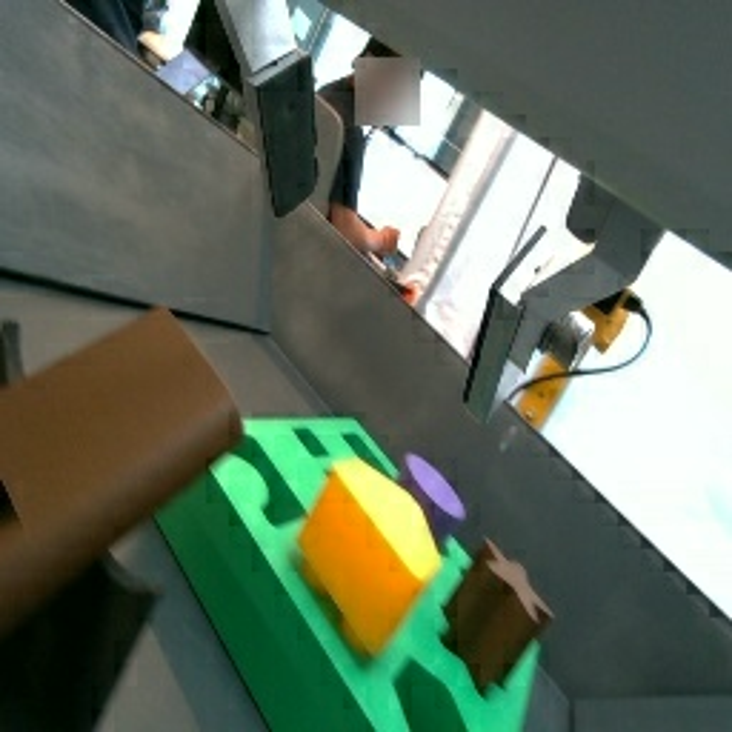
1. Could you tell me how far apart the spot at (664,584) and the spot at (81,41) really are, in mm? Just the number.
705
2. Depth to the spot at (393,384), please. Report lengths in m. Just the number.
0.573
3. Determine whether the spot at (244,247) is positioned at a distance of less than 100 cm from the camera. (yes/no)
Yes
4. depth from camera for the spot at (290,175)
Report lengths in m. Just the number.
0.156
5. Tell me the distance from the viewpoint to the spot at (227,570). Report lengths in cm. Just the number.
24.7
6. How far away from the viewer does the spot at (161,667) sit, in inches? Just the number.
8.5
